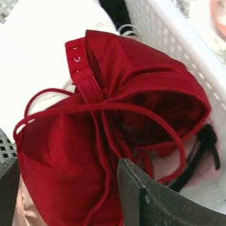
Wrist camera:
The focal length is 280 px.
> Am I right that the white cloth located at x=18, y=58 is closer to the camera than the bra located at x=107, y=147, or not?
no
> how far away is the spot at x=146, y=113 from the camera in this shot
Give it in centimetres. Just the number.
19.2
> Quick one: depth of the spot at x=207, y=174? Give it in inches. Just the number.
8.8
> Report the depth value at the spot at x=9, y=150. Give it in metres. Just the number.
0.339
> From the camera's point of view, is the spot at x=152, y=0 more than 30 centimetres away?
no
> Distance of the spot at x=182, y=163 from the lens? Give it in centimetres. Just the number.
21.6
